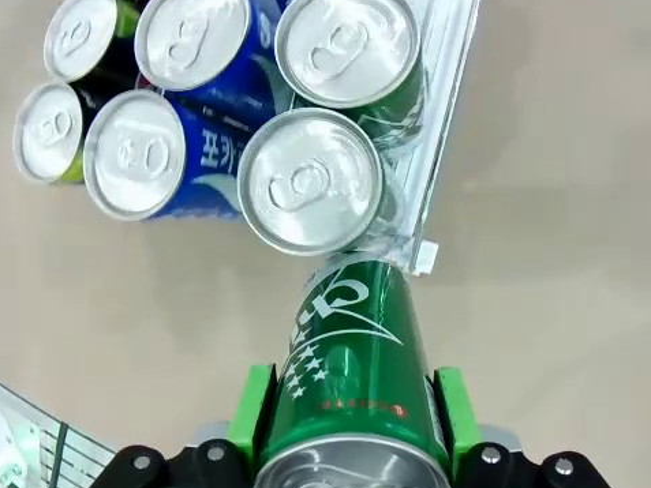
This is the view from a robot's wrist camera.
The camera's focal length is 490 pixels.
proximity winner point (22, 117) vs point (221, 255):
Point (22, 117)
depth to point (234, 236):
33.5 centimeters
less depth (point (554, 468) vs point (582, 12)):
Point (554, 468)
point (441, 239) z distance from camera:
30.2 centimeters
camera range to point (141, 306):
35.6 centimeters
est. distance point (141, 306) to point (441, 239):
22.5 centimeters
